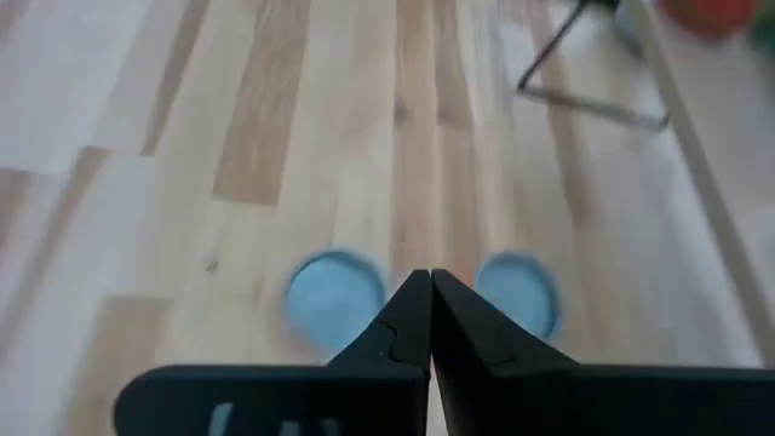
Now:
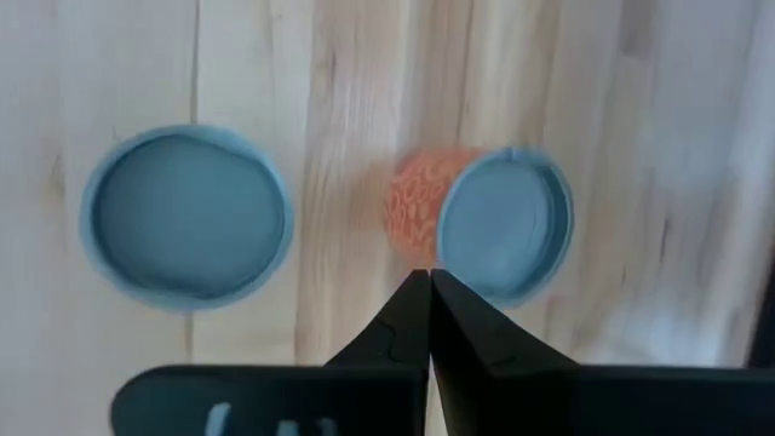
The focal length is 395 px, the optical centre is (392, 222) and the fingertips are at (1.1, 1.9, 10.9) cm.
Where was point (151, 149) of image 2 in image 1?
[316, 264]
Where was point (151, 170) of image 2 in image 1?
[315, 274]
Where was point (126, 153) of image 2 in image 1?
[303, 266]
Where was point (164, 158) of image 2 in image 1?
[319, 269]
